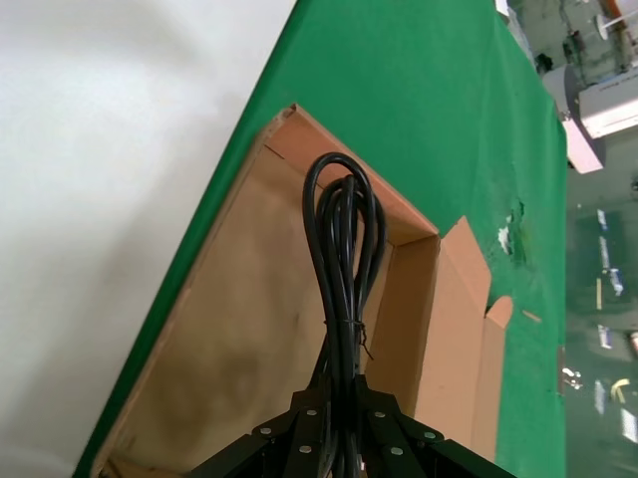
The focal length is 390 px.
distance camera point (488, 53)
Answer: 638 mm
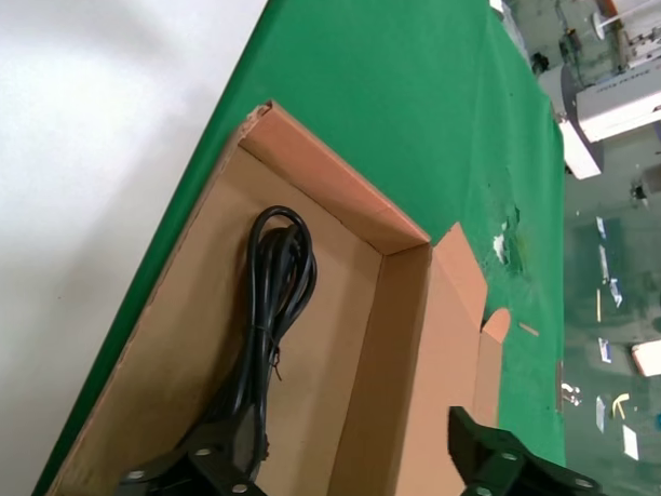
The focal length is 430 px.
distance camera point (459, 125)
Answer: 550 mm
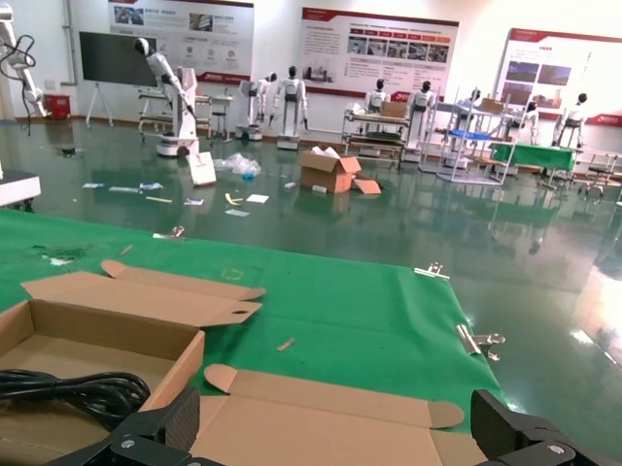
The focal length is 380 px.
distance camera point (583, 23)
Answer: 5481 mm
